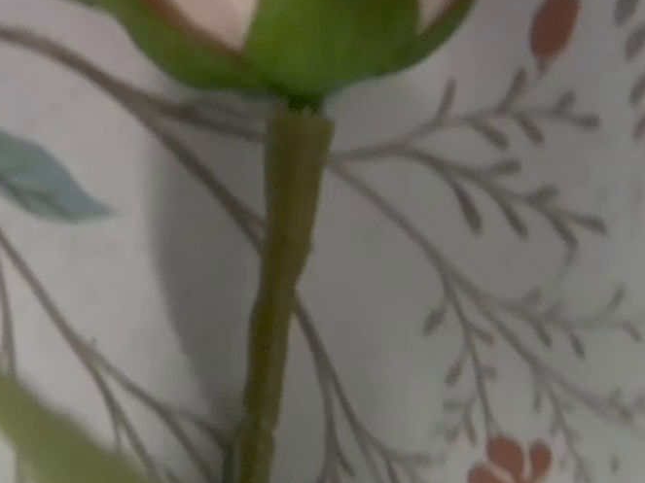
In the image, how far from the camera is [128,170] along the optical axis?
0.293 ft

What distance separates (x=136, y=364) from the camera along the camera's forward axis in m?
0.091

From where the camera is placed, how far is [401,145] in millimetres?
97

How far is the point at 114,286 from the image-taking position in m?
0.089

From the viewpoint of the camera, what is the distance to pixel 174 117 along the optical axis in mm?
90

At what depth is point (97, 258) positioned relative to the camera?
0.089 m

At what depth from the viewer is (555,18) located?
0.333ft

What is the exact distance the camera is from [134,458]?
0.091 meters

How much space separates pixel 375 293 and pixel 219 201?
0.085ft

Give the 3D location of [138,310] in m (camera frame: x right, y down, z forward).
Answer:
(-0.027, 0.009, 0.090)

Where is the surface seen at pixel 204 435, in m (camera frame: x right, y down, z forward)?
(-0.018, 0.027, 0.093)

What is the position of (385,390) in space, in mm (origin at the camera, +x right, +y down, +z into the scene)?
(9, 21, 99)

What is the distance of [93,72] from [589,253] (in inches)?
2.99

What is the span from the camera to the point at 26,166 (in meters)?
0.086

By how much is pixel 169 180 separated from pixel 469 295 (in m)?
0.047

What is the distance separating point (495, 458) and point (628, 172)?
0.145ft

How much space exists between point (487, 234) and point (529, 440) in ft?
0.100
